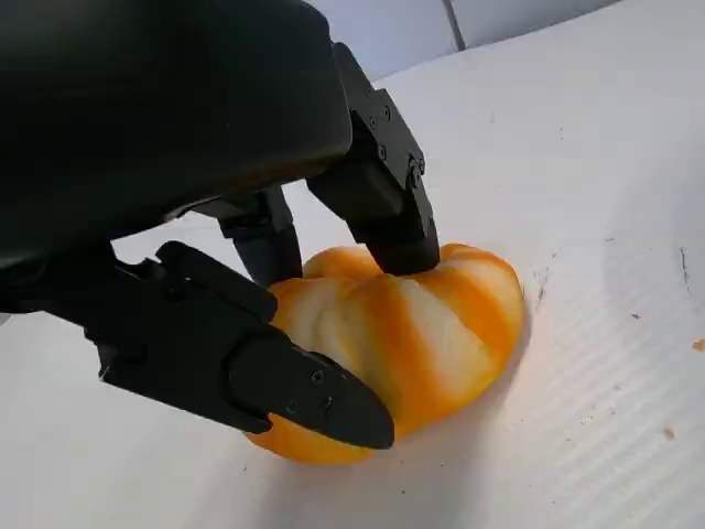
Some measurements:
Query: Is it the surface at <583, 297> or the surface at <170, 424> that's farther from the camera?
Result: Probably the surface at <170, 424>.
Query: Is the surface at <419, 503> nearer the camera than the surface at <270, 274>, or is it the reverse?
Result: That would be the surface at <419, 503>.
Query: How far into the scene is the surface at <44, 497>, counting from the camera?
Result: Close to 0.210 meters.
Query: Which is the more distant of the surface at <473, 319> and the surface at <483, 142>?
Result: The surface at <483, 142> is farther.
